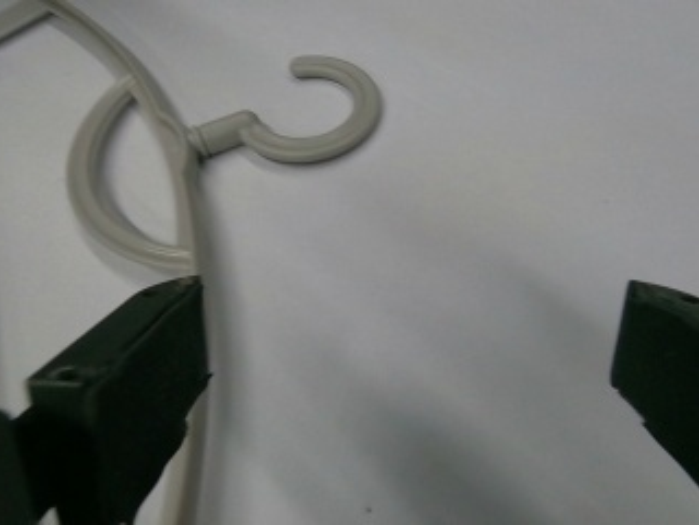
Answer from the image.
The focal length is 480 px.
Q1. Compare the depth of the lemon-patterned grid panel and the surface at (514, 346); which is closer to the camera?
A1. not in view

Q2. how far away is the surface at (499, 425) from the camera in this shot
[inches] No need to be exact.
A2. 5

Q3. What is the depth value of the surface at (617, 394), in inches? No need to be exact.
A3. 5

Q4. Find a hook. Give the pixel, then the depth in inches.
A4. (324, 136), 8 inches

